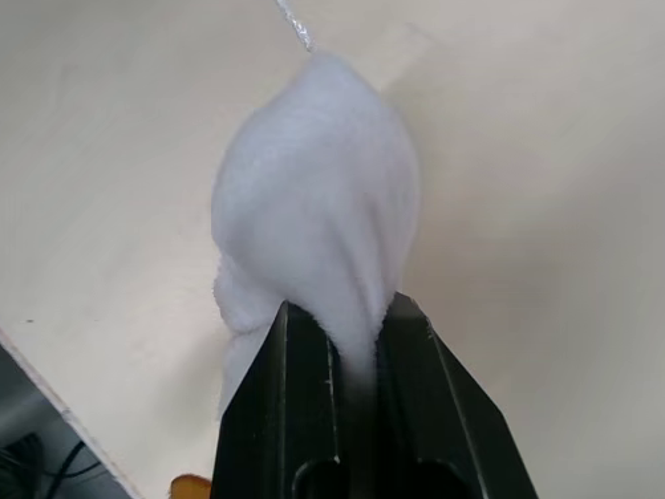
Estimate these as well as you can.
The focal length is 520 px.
> How distant is point 53,275 from point 311,195, in inches? Leave out the unit.
5.4
> Can you tell how far point 53,275 is from the camera, in inches? Leave out the unit.
6.9
> what depth is the fluffy white plush at 316,191 at
Use inches. Leave out the unit.
3.0
> What's the camera's distance to point 311,195, in inches? Leave out the unit.
3.0
> From where this photo was taken, how far away is point 118,311, in inches? Leave out the unit.
6.7
> Is point 81,398 farther from the camera than point 321,161? True or false?
true
